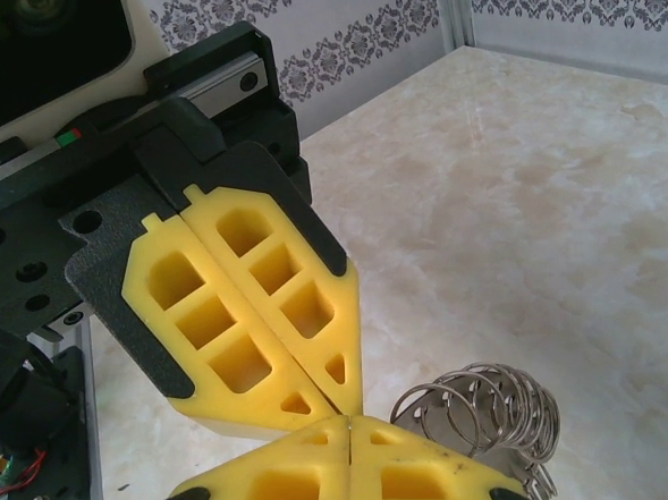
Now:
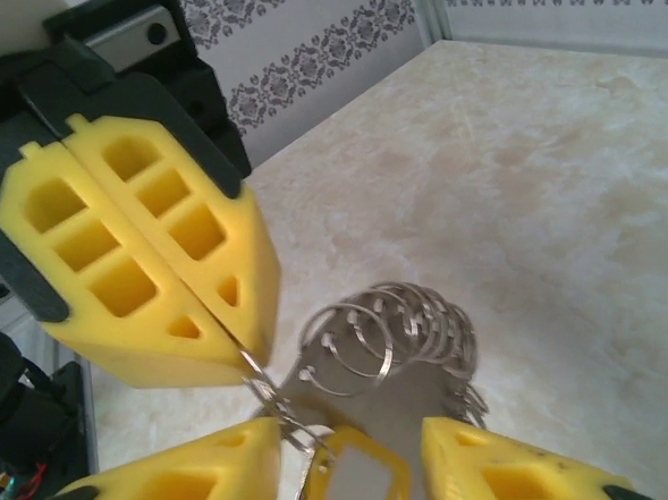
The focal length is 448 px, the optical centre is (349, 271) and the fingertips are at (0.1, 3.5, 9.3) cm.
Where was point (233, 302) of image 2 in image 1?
[340, 379]
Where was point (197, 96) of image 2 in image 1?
[277, 139]
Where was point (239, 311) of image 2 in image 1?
[345, 387]
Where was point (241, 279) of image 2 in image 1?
[346, 357]
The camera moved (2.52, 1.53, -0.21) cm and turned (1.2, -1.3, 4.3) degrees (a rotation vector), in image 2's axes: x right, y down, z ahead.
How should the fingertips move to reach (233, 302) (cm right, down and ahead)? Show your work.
Same point in image 1: (340, 379)
Lens distortion: small
Corrected for the turn = (340, 379) rotated by (-1.2, 1.3, -4.3) degrees = (359, 389)
Disparity in x = 359 - 233 = 126 px
Pixels from centre = 359 - 349 = 10 px
Depth = (focal length * move right - pixels from centre * move ahead) / disparity = (448 * 2.52 - 10 * (-0.21)) / 126 = (1128.96 - (-2.1)) / 126 = 1131.06 / 126 = 9.0 cm
Right of the camera = (x - centre x) * depth / focal length = (233 - 349) * 9.0 / 448 = -2.3 cm
Down from the camera = (y - centre y) * depth / focal length = (302 - 271) * 9.0 / 448 = 0.6 cm
From the fingertips = (right, down, depth) - fingertips = (-2.3, 0.6, 9.0) - (0.1, 3.5, 9.3) = (-2.4, -2.9, -0.3) cm
Between the fingers? no
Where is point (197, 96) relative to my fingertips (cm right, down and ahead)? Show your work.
Same point in image 1: (277, 139)
Lens distortion: small
Corrected for the turn = (277, 139) rotated by (-1.2, 1.3, -4.3) degrees = (279, 155)
Disparity in x = 279 - 197 = 82 px
Pixels from centre = 279 - 349 = -70 px
Depth = (focal length * move right - pixels from centre * move ahead) / disparity = (448 * 2.52 - (-70) * (-0.21)) / 82 = (1128.96 - 14.7) / 82 = 1114.26 / 82 = 13.6 cm
Right of the camera = (x - centre x) * depth / focal length = (197 - 349) * 13.6 / 448 = -4.6 cm
Down from the camera = (y - centre y) * depth / focal length = (96 - 271) * 13.6 / 448 = -5.3 cm
From the fingertips = (right, down, depth) - fingertips = (-4.6, -5.3, 13.6) - (0.1, 3.5, 9.3) = (-4.7, -8.8, 4.3) cm
Between the fingers? no
